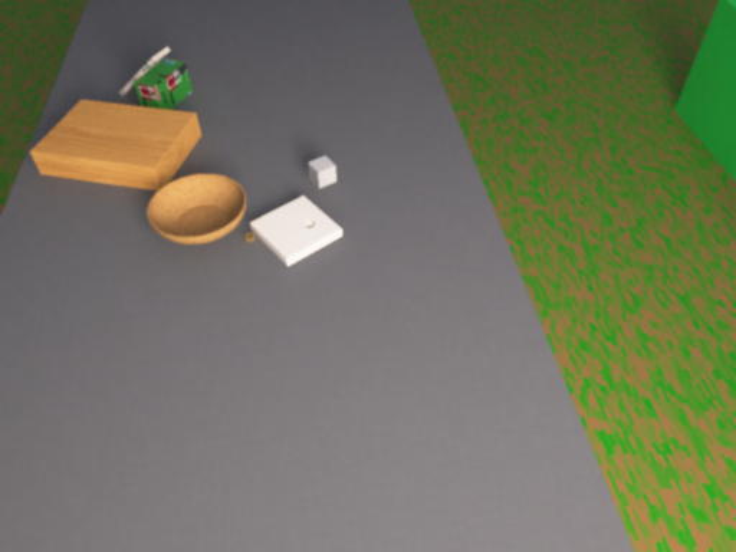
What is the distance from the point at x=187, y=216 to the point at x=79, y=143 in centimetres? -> Approx. 23.6 centimeters
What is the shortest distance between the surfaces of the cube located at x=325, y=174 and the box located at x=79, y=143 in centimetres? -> Approx. 21.8 centimeters
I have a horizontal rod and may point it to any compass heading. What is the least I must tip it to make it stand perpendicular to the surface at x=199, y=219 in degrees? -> Approx. 90 deg
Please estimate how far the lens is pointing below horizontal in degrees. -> Approx. 48 deg
